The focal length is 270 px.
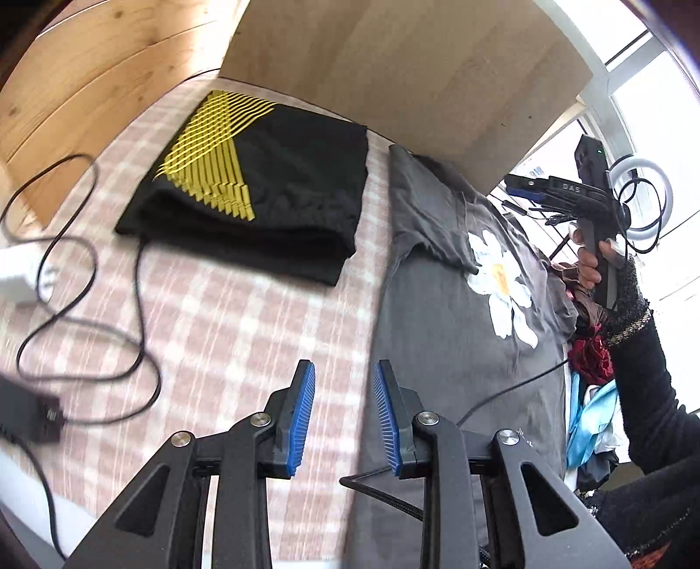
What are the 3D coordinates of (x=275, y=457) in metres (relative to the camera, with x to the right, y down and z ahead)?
(-0.019, 0.045, 0.063)

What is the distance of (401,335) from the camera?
0.849 feet

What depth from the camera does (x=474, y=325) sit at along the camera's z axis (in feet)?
1.029

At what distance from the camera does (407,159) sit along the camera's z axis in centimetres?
37.5

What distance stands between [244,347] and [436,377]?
18.8cm

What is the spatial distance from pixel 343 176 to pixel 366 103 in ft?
0.660

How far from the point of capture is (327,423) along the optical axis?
0.198 metres

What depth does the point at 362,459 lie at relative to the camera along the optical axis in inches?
7.68

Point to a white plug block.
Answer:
[13, 272]

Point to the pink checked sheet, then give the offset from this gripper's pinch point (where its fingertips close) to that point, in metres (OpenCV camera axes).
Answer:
[219, 328], offset (-0.097, -0.009, 0.058)

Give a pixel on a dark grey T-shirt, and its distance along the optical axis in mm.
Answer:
[438,315], 291 mm

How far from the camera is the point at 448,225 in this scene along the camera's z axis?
0.364 m

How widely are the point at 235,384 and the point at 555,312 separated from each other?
2.030 ft

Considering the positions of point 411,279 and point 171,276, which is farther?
point 411,279

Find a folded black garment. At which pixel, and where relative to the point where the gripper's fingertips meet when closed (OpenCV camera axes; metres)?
[271, 197], offset (-0.067, -0.123, 0.095)

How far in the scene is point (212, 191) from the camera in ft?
0.650

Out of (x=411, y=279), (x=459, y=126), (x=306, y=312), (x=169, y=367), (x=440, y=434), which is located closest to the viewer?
(x=440, y=434)

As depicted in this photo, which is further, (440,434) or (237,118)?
(237,118)

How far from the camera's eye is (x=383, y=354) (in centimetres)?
24.1

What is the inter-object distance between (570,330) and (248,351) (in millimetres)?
618

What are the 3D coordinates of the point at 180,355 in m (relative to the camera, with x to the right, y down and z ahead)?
(-0.122, 0.044, 0.168)
